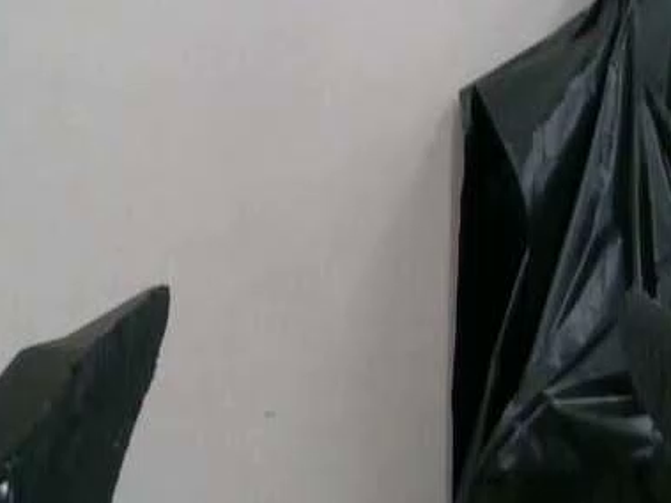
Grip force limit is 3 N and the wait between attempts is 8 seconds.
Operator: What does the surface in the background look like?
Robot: plain, pale and whitish
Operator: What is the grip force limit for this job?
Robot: 3 N
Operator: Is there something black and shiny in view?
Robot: Yes, there is black, shiny plastic in view.
Operator: How far from the camera would you say the point at (572, 323) is? In inches, please. Leave out the unit.
Robot: 15.1
Operator: Please tell me the depth of the spot at (326, 108) as seen from the camera. In inches, please. Leave out the unit.
Robot: 17.8
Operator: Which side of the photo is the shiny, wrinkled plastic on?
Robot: the right side
